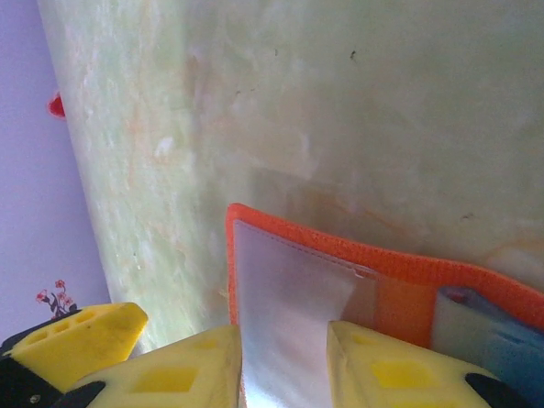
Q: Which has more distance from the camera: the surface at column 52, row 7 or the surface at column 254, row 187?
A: surface at column 52, row 7
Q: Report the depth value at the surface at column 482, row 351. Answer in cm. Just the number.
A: 6.8
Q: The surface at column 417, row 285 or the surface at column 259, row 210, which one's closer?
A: surface at column 417, row 285
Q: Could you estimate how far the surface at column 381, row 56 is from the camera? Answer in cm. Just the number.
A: 7.6
